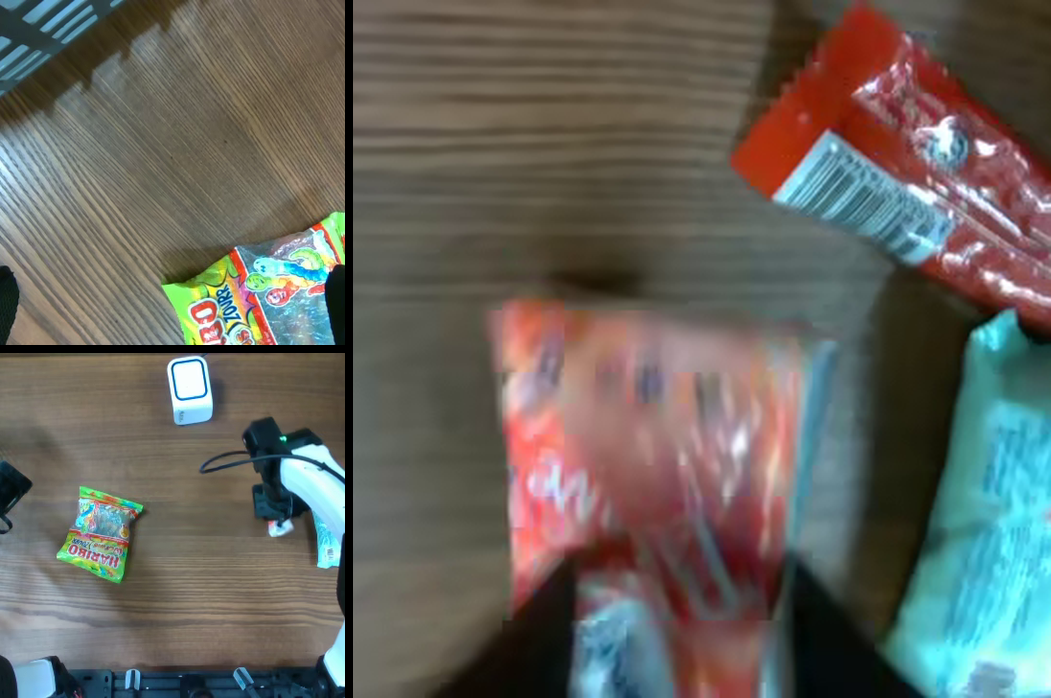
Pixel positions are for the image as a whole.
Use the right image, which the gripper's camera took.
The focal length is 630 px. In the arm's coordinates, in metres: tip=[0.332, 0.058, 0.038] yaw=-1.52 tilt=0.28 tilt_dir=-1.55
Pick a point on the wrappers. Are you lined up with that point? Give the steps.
Wrappers: pixel (980, 194)
Spot straight below the gripper: (680, 578)
Error right in the image ≈ 0.067 m
Error up in the image ≈ 0.049 m
Image right, in the arm's axes = (cos(yaw), sin(yaw)) = (cos(-1.52), sin(-1.52)) = (0.051, -0.999)
Image up, in the arm's axes = (-sin(yaw), cos(yaw)) = (0.999, 0.051)
Move = error right × image right + error up × image up = 0.067 × (0.051, -0.999) + 0.049 × (0.999, 0.051) = (0.052, -0.064) m
Target = tip + move = (0.332, 0.058) + (0.052, -0.064) = (0.384, -0.006) m
Length of the move = √(0.052² + (-0.064)²) = 0.082 m
Lined up (within 0.02 m)? 0.082 ≥ 0.02, so no
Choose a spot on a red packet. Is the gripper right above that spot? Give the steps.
Red packet: pixel (648, 466)
Spot straight below the gripper: (680, 578)
Error right in the image ≈ -0.005 m
Error up in the image ≈ 0.021 m
Image right, in the arm's axes = (cos(yaw), sin(yaw)) = (cos(-1.52), sin(-1.52)) = (0.051, -0.999)
Image up, in the arm's axes = (-sin(yaw), cos(yaw)) = (0.999, 0.051)
Move = error right × image right + error up × image up = -0.005 × (0.051, -0.999) + 0.021 × (0.999, 0.051) = (0.021, 0.006) m
Target = tip + move = (0.332, 0.058) + (0.021, 0.006) = (0.353, 0.064) m
Length of the move = √(0.021² + 0.006²) = 0.022 m
Lined up (within 0.02 m)? 0.022 ≥ 0.02, so no
